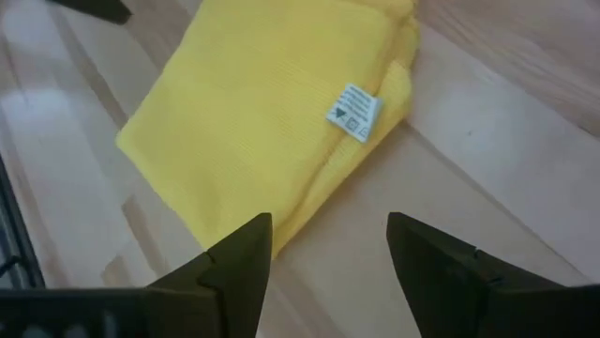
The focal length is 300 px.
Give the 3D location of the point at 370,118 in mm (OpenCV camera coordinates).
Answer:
(32, -24, 141)

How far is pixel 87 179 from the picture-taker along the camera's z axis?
0.794 ft

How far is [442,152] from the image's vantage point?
0.478 ft

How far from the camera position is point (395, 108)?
0.14 metres

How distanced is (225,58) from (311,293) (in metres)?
0.14

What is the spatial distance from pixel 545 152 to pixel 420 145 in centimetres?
5.1

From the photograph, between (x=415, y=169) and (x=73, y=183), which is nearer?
(x=415, y=169)

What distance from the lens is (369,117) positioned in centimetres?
14.1

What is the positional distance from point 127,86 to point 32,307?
24.7 centimetres

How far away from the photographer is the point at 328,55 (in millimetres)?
158

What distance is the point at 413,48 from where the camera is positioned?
0.506ft

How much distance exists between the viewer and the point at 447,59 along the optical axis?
152 mm

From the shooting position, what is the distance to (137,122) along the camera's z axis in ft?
0.63

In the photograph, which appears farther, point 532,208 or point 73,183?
point 73,183

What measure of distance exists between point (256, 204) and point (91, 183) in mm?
165

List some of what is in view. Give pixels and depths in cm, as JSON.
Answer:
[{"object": "small white label", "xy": [353, 110], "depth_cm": 14.4}]

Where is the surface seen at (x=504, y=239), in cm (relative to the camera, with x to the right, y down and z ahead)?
(8.8, 3.0, 13.0)
